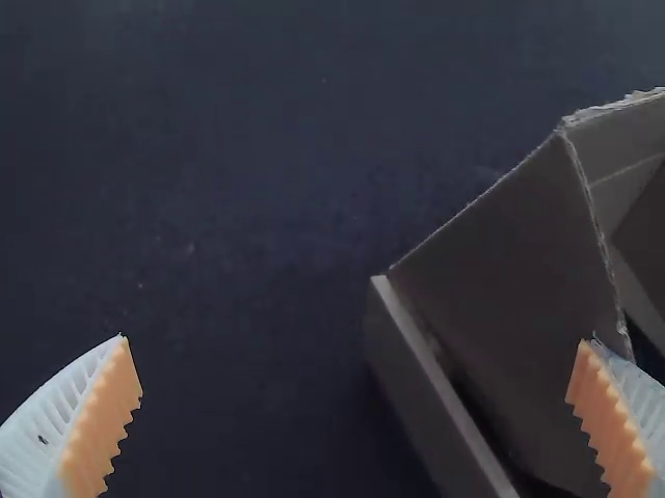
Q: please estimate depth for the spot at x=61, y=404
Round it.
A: Depth: 0.10 metres.
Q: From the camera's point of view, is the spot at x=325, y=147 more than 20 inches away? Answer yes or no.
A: No.
